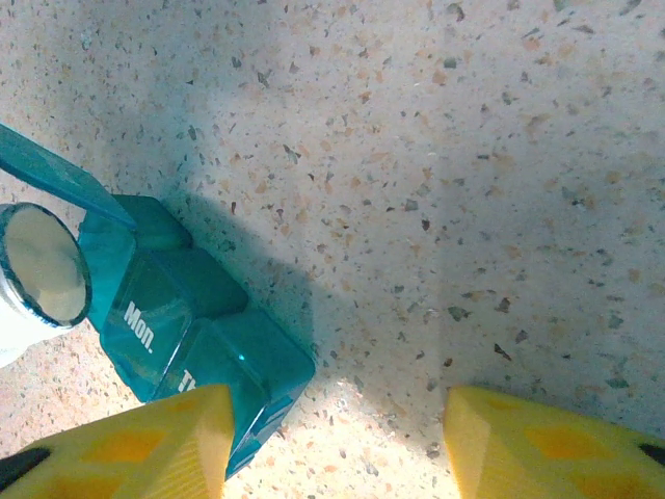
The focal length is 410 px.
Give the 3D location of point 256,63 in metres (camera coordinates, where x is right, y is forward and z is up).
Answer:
(-0.022, 0.115, 0.054)

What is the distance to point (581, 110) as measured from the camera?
77 millimetres

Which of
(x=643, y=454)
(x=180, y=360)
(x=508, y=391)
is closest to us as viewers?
(x=643, y=454)

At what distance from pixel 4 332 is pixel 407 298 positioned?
9.8cm

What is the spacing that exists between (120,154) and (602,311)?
157 millimetres

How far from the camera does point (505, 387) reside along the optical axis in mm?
87

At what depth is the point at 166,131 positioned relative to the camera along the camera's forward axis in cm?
13.6

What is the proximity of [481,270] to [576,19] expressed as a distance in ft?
0.168

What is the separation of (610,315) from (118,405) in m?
0.171

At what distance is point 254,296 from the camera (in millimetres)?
121

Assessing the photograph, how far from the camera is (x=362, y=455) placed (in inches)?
4.18

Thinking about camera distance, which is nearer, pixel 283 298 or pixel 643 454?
pixel 643 454

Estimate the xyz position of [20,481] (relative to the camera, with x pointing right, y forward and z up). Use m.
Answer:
(-0.043, 0.056, -0.032)

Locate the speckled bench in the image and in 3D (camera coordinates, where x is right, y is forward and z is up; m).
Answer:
[468,156], at (0.029, 0.088, 0.021)

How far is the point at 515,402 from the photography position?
7.9 cm

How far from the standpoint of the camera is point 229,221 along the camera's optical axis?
125mm

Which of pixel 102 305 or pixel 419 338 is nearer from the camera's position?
pixel 419 338

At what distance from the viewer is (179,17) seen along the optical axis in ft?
0.425
